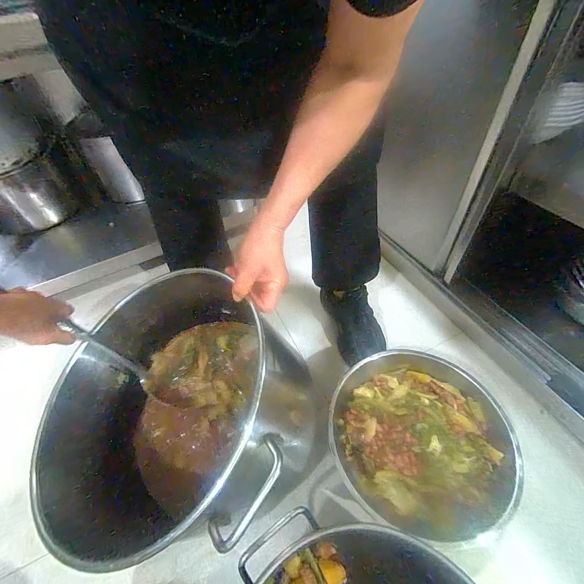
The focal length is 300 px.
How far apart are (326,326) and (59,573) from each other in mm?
641

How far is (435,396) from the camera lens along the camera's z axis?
55.6cm

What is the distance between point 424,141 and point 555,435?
25.92 inches

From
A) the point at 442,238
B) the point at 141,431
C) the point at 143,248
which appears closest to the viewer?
the point at 141,431

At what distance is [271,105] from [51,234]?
98.5 cm

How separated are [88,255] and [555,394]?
1330mm

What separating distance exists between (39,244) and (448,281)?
121.0cm

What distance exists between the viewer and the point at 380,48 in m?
0.268

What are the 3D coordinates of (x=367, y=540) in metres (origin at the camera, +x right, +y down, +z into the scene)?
(0.116, 0.382, 0.454)

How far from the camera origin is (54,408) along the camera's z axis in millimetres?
435

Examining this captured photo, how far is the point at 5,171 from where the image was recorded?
0.825 metres

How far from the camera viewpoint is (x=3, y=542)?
522mm

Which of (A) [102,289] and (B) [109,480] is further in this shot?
(A) [102,289]

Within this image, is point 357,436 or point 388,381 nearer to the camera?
point 357,436

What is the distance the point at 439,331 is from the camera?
719mm

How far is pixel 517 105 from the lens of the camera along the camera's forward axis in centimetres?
46.7

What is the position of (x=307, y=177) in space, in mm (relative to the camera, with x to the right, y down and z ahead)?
(19, -140, 363)

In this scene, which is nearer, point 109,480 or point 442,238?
point 109,480

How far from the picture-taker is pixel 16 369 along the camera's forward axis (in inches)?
38.48

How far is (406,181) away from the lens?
0.751 meters

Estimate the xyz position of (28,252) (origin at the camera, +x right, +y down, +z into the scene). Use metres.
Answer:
(-0.820, -0.123, 0.919)

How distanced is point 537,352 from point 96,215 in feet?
4.233

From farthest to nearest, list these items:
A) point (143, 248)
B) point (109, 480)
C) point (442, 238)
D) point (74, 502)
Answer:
1. point (143, 248)
2. point (442, 238)
3. point (109, 480)
4. point (74, 502)
